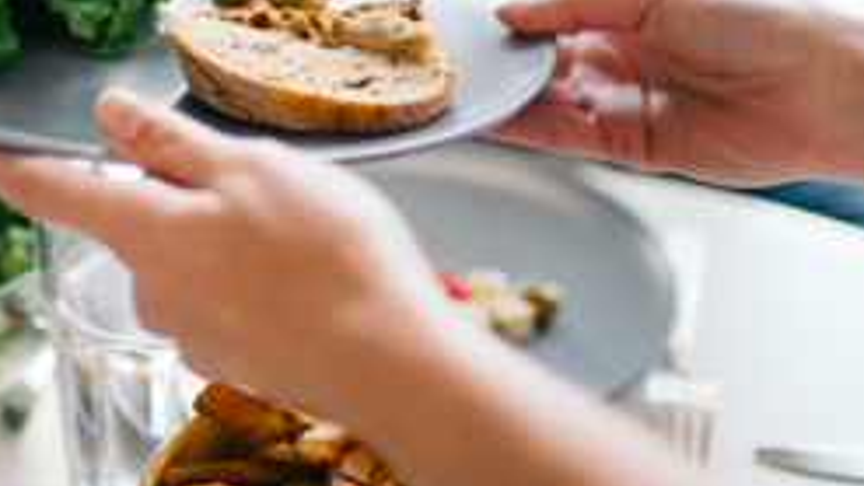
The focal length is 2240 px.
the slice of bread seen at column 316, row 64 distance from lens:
84.7 cm.
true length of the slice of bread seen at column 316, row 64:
10.4 cm.
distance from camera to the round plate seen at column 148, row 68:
85.4 cm.
